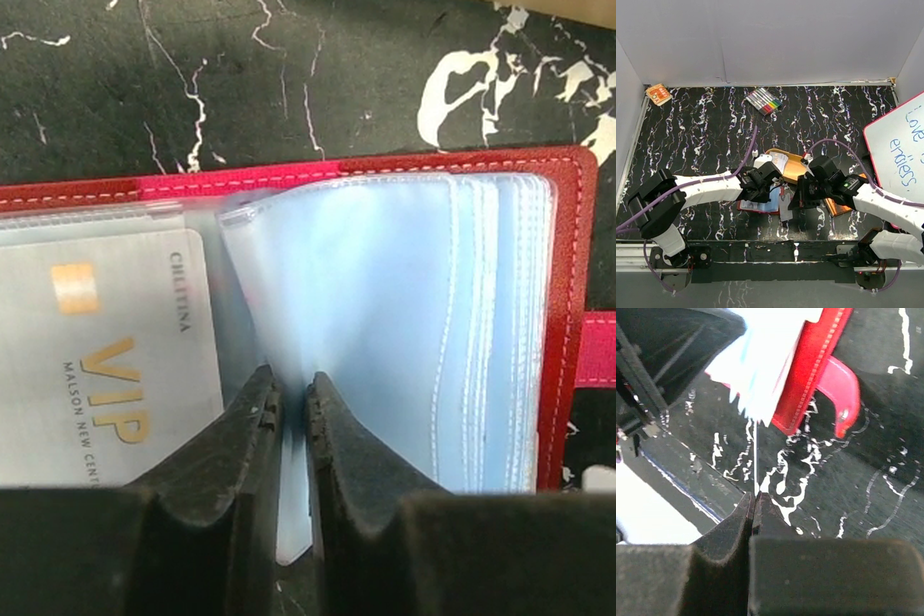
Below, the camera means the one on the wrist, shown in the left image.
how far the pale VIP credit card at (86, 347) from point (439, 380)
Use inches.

About 3.2 inches apart.

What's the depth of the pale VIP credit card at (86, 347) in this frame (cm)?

Approximately 13.6 centimeters.

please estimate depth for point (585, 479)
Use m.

Somewhere near 0.176 meters.

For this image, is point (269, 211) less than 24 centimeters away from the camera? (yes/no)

Yes

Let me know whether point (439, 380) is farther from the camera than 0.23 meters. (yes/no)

No

